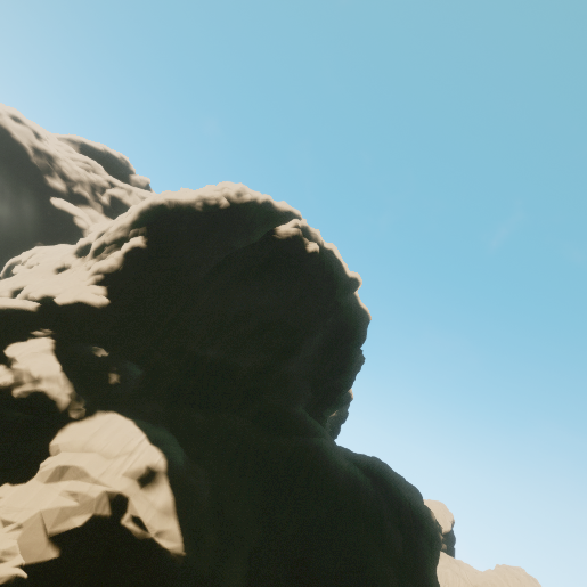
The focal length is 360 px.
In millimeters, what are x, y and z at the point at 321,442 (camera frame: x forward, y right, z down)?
(35547, 2857, 15050)

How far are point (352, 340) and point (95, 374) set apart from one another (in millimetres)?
30193

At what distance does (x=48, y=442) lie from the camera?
20344 mm

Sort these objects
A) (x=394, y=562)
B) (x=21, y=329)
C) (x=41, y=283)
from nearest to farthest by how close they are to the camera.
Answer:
(x=21, y=329), (x=41, y=283), (x=394, y=562)

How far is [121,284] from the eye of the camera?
98.8 ft

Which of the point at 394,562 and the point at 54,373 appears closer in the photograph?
the point at 54,373

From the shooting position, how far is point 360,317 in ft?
155

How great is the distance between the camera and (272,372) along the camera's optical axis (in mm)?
36064

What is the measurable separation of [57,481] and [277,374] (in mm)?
20690

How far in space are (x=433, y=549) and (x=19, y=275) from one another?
4522cm

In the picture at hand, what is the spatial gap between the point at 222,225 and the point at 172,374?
14.0 m

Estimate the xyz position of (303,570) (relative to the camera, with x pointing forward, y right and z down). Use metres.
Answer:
(27.93, 0.82, 22.47)

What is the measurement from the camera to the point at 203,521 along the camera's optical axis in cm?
2309

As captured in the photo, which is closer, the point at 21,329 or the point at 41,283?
the point at 21,329

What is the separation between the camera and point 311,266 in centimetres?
3574

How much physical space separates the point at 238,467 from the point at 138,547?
11.1m

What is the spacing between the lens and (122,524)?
1882cm

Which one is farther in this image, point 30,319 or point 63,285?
point 63,285

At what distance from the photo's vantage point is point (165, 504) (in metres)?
21.1

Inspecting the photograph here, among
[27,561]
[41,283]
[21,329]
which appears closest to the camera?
[27,561]

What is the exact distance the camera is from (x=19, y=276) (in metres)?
31.0

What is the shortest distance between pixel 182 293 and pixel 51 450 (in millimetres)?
15685

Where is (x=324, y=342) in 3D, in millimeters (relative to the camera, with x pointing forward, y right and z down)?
(43869, 3735, 6049)
